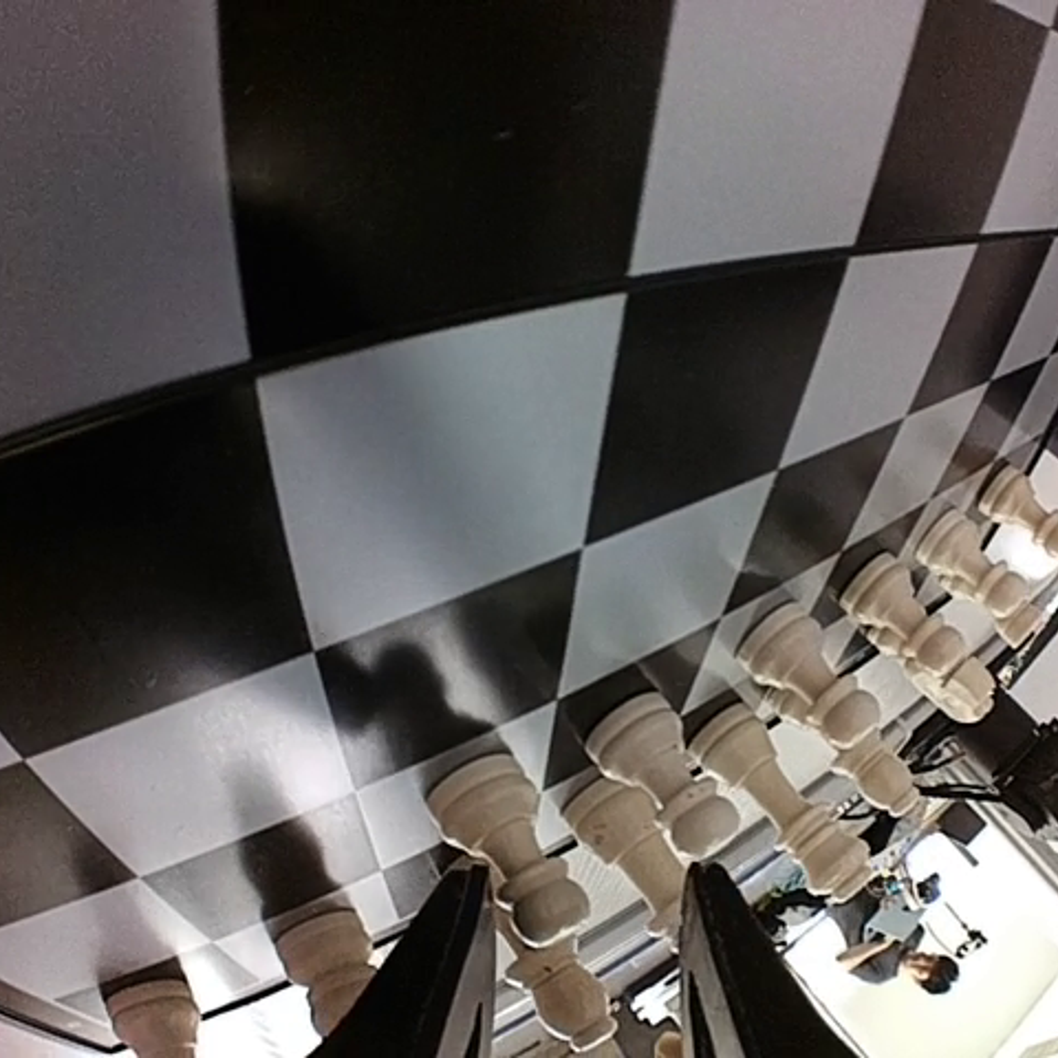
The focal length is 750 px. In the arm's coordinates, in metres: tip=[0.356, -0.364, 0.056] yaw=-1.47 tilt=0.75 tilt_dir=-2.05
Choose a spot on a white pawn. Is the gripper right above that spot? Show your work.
White pawn: at (486, 803)
Spot straight below the gripper: (555, 870)
Gap right in the picture ≈ -0.002 m
Gap up in the picture ≈ 0.001 m
Picture right, in the arm's axes = (cos(yaw), sin(yaw)) = (cos(-1.47), sin(-1.47)) = (0.101, -0.995)
Picture up, in the arm's axes = (-sin(yaw), cos(yaw)) = (0.995, 0.101)
Move = gap right × picture right + gap up × picture up = -0.002 × (0.101, -0.995) + 0.001 × (0.995, 0.101) = (0.001, 0.002) m
Target = tip + move = (0.356, -0.364) + (0.001, 0.002) = (0.357, -0.362) m
Distance to move = √(0.001² + 0.002²) = 0.002 m
Lined up (within 0.02 m)? 0.002 < 0.02, so yes
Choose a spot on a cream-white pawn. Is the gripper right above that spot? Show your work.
Cream-white pawn: at (735, 750)
Spot straight below the gripper: (555, 870)
Gap right in the picture ≈ 0.051 m
Gap up in the picture ≈ -0.040 m, after correcting for the viewing angle (in raw pixels, the point is above the landing spot)
Picture right, in the arm's axes = (cos(yaw), sin(yaw)) = (cos(-1.47), sin(-1.47)) = (0.101, -0.995)
Picture up, in the arm's axes = (-sin(yaw), cos(yaw)) = (0.995, 0.101)
Move = gap right × picture right + gap up × picture up = 0.051 × (0.101, -0.995) + (-0.040) × (0.995, 0.101) = (-0.035, -0.055) m
Target = tip + move = (0.356, -0.364) + (-0.035, -0.055) = (0.321, -0.419) m
Distance to move = √((-0.035)² + (-0.055)²) = 0.065 m
Lined up (within 0.02 m)? 0.065 ≥ 0.02, so no
